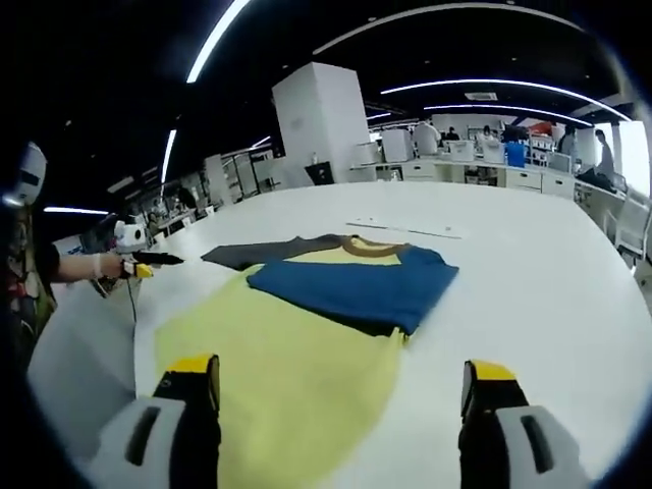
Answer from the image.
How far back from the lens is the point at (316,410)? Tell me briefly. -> In camera coordinates, the point at (316,410) has a depth of 145mm.
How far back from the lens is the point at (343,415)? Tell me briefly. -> In camera coordinates, the point at (343,415) has a depth of 138mm.
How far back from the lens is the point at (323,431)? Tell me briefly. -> In camera coordinates, the point at (323,431) has a depth of 127mm.
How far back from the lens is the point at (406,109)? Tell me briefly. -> In camera coordinates, the point at (406,109) has a depth of 5112mm.
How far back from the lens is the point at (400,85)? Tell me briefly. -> In camera coordinates, the point at (400,85) has a depth of 3602mm.
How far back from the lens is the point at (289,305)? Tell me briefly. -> In camera coordinates, the point at (289,305) has a depth of 285mm.
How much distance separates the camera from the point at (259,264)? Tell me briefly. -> The point at (259,264) is at a depth of 411mm.
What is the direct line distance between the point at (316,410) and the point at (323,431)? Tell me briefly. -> Measured point to point, the point at (316,410) and the point at (323,431) are 21mm apart.
